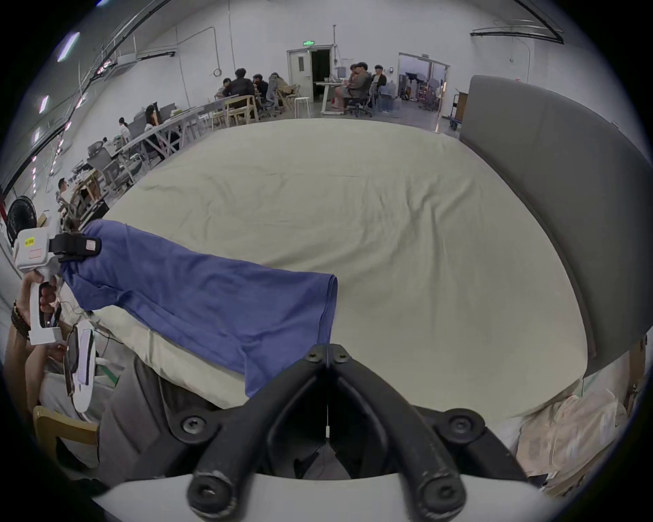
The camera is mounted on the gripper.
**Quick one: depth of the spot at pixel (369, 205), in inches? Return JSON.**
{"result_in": 16}

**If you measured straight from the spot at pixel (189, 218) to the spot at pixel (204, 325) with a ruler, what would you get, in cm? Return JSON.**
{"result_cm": 32}

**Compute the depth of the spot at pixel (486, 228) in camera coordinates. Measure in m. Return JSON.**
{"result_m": 0.37}

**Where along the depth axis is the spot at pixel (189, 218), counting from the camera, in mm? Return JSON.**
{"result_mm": 411}

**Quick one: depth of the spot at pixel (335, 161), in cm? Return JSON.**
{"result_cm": 56}

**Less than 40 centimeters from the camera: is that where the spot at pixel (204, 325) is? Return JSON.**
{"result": true}

